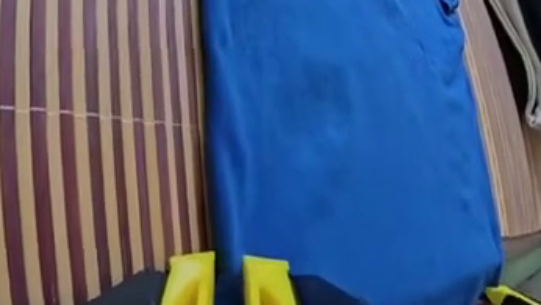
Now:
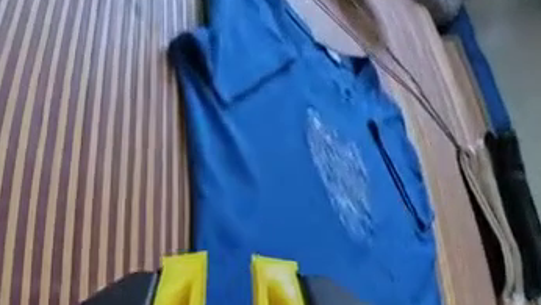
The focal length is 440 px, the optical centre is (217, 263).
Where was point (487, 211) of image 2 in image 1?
[506, 24]
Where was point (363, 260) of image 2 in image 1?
[391, 15]
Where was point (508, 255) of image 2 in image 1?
[531, 69]
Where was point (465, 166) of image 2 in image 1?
out of view
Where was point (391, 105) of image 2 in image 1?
out of view
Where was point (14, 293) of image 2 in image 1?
out of view
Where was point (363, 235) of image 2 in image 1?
out of view
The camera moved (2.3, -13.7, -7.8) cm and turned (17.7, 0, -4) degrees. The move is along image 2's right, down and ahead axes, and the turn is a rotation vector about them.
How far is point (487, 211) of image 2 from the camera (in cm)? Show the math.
Match in image 1: (506, 24)
Lens distortion: too large to triangulate
Depth ≈ 127.1 cm
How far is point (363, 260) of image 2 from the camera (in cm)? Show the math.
Match in image 1: (391, 15)
Lens distortion: too large to triangulate
Depth ≈ 65.4 cm
